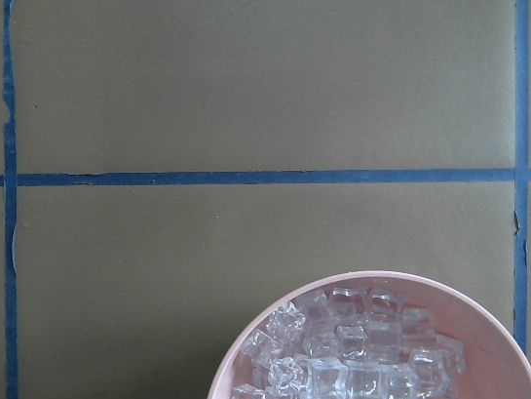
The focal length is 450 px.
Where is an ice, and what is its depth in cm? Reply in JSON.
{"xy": [351, 337], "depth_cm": 30.7}
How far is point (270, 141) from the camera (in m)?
0.355
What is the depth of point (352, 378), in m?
0.304
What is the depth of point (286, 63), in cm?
35.3
